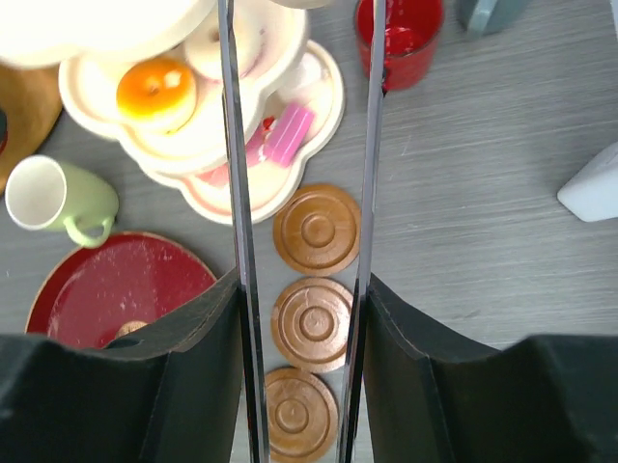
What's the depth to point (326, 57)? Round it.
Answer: 45 cm, roughly.
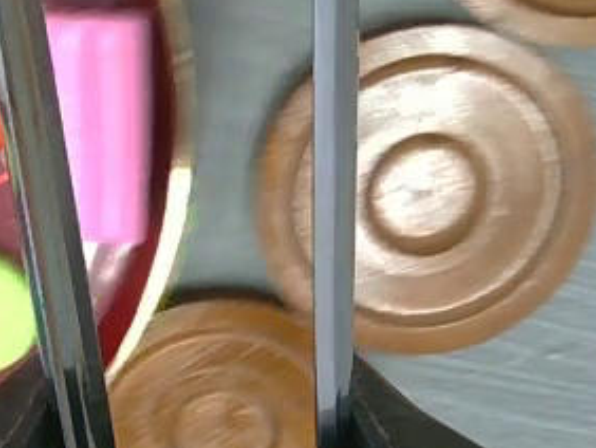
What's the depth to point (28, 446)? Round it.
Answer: 10 cm, roughly.
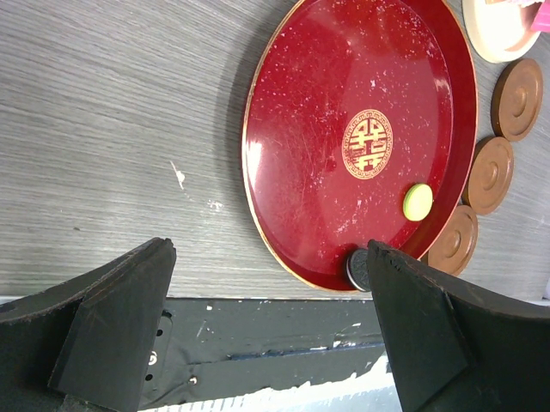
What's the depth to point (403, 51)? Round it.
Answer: 34 cm, roughly.
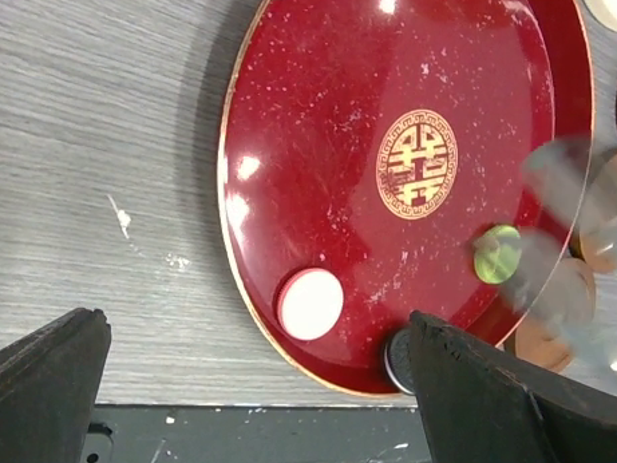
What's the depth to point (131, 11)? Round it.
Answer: 24 cm, roughly.
